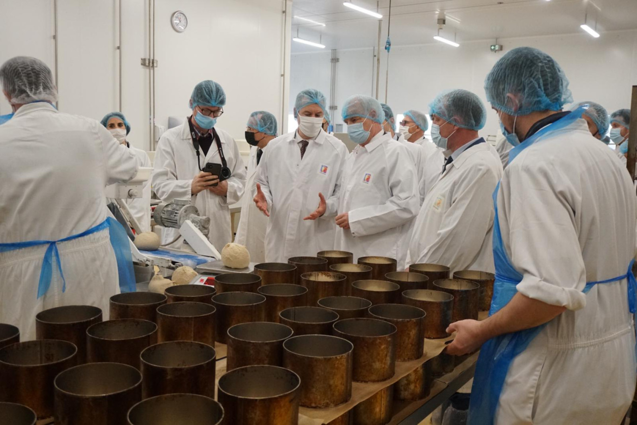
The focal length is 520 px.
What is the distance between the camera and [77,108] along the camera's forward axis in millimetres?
4258

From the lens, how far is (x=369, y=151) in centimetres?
274

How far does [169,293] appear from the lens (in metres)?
1.26

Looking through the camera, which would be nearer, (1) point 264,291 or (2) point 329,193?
(1) point 264,291

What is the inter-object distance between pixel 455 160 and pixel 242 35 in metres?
4.27

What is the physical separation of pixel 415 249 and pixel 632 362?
920 mm

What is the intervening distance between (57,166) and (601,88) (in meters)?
8.89

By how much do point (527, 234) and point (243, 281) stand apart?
72 centimetres

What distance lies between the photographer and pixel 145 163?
3.56 metres

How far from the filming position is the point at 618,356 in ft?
4.12

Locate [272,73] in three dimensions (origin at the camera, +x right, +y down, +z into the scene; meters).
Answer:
(-0.54, -1.63, 6.10)

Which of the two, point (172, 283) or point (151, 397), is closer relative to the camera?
point (151, 397)

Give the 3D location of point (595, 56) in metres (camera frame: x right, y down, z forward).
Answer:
(4.49, -2.53, 8.46)

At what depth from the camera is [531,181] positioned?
1135 mm

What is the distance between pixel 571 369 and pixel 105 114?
423cm

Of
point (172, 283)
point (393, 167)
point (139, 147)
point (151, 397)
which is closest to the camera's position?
point (151, 397)

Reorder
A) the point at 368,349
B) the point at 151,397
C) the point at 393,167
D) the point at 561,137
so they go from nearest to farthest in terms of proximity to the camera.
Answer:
the point at 151,397 < the point at 368,349 < the point at 561,137 < the point at 393,167

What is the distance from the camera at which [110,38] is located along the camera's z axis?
14.5ft

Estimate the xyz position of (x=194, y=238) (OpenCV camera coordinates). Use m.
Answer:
(-0.53, 0.11, 2.24)

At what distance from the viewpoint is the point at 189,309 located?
118cm

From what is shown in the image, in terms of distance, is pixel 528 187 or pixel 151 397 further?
pixel 528 187

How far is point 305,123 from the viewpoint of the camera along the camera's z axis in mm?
2977

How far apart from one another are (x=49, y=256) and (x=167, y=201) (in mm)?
1100
